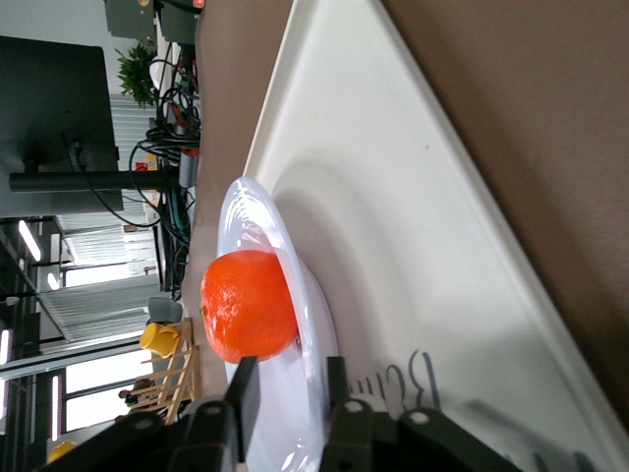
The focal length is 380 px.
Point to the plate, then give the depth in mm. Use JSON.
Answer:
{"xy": [265, 212], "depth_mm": 196}

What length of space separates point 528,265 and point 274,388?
0.686 ft

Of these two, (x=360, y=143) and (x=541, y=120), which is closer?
(x=541, y=120)

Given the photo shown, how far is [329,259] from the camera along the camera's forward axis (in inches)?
8.41

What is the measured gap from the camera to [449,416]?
13.8cm

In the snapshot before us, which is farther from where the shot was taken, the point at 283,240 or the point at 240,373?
the point at 283,240

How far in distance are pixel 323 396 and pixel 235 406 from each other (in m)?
0.038

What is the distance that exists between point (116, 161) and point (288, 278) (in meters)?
0.803

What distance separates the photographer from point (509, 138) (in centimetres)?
10.9

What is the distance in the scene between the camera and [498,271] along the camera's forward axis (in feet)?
0.369

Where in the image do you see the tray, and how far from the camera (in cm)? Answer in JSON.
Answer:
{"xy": [393, 246], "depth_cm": 15.9}

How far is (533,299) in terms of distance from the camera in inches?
3.90

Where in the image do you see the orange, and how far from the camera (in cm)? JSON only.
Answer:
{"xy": [248, 306], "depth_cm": 22.0}

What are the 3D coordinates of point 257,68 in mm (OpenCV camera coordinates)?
(-47, -136, 304)

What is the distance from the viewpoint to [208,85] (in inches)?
18.97

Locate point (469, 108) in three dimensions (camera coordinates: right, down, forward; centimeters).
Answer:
(4.9, -4.1, 12.1)

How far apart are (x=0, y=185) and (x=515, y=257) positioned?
3.262ft

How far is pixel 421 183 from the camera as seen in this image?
14.0 cm

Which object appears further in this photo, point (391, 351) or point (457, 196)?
point (391, 351)

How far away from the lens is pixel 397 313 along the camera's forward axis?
161 mm
